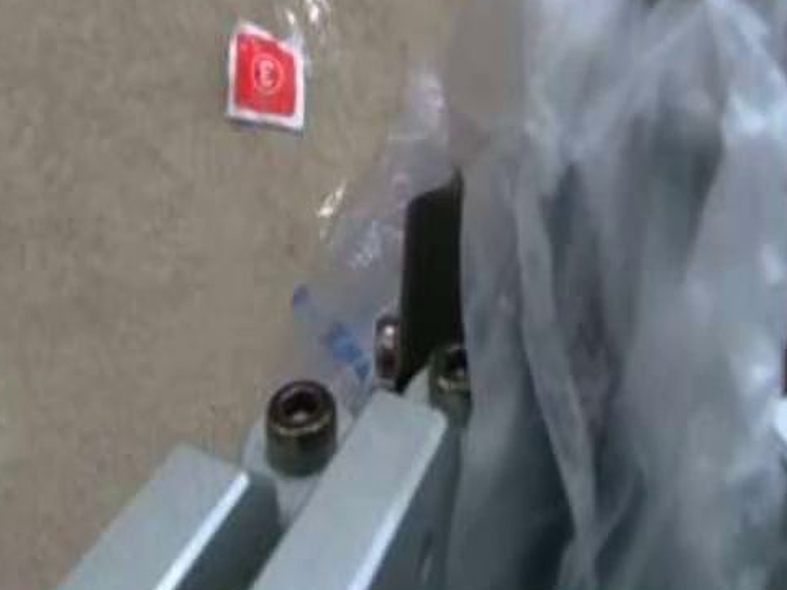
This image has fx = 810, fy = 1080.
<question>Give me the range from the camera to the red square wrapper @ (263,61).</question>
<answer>505mm</answer>
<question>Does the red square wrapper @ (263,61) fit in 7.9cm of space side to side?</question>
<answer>yes</answer>
